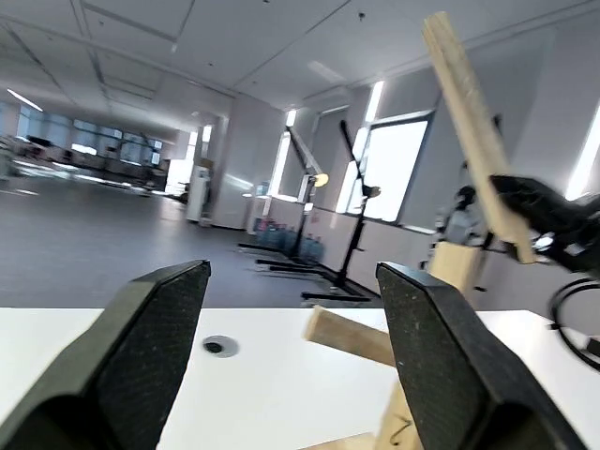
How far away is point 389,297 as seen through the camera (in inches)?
3.40

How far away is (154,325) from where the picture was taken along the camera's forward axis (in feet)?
0.208

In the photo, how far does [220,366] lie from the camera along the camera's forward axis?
0.388 m

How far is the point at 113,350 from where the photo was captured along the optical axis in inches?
2.04

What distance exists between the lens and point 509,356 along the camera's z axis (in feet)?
0.174

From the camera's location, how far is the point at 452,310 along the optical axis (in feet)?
0.200

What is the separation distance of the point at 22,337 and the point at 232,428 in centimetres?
27.9

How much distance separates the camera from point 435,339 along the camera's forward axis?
2.43 inches

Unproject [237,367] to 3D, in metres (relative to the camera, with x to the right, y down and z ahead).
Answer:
(-0.086, 0.168, 0.395)

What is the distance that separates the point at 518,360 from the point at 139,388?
0.075m

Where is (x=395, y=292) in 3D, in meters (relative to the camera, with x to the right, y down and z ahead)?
(0.027, 0.013, 0.082)

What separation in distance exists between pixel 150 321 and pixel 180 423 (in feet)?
0.963

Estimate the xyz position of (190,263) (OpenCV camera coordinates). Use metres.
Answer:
(-0.037, 0.006, 0.095)

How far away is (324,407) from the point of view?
362 millimetres

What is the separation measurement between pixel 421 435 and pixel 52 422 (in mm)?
76

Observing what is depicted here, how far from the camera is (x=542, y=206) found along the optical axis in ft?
0.930

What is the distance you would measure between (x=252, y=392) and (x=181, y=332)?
1.053 ft
